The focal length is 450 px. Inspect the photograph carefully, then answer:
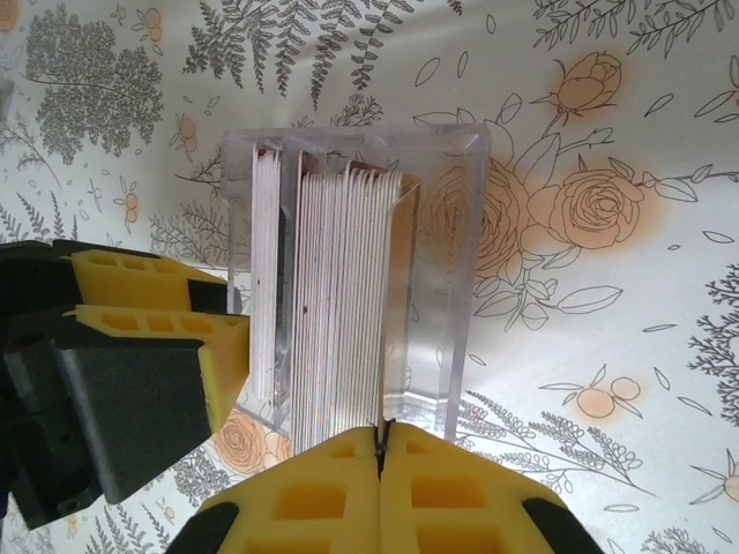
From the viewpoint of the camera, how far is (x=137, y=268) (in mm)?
181

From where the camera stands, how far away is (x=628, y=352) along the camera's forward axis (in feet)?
0.489

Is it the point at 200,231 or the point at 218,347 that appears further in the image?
the point at 200,231

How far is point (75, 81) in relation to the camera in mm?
265

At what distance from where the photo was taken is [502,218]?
162mm

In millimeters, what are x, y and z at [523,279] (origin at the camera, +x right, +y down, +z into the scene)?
(54, 1, 162)

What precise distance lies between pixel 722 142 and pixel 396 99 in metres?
0.107

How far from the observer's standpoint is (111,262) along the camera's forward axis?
176 mm

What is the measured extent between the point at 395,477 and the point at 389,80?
150 millimetres

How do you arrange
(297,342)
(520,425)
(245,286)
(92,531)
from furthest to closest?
(92,531) → (245,286) → (520,425) → (297,342)

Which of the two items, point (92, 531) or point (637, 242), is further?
point (92, 531)

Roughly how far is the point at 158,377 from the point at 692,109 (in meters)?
0.176

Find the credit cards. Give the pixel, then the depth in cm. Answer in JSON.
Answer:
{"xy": [334, 300], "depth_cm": 13.2}

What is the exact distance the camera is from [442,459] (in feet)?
0.242

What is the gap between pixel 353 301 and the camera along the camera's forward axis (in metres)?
0.129

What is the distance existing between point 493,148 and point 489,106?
0.015m

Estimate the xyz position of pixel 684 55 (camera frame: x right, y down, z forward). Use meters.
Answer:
(0.091, -0.065, 0.131)

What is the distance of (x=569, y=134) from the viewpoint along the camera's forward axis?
5.82 inches
